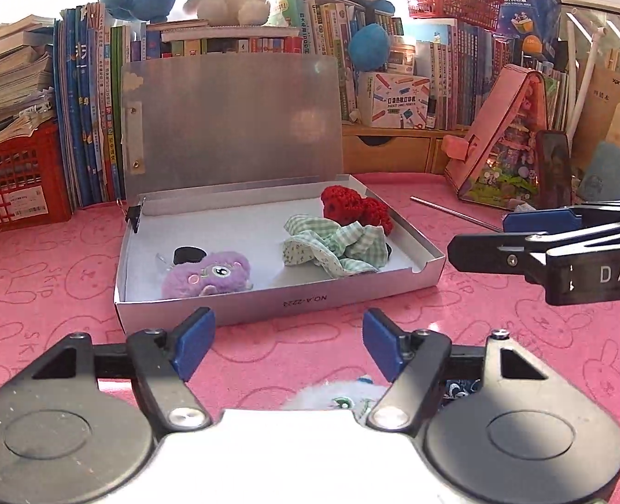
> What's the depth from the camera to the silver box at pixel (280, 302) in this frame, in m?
about 0.272 m
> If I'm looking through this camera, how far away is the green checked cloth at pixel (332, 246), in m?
about 0.318 m
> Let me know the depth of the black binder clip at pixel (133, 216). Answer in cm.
about 34.6 cm
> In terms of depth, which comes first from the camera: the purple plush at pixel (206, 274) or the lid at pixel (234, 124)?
the purple plush
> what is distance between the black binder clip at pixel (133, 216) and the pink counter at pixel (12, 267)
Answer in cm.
about 17.2 cm
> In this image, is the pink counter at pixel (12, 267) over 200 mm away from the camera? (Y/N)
Y
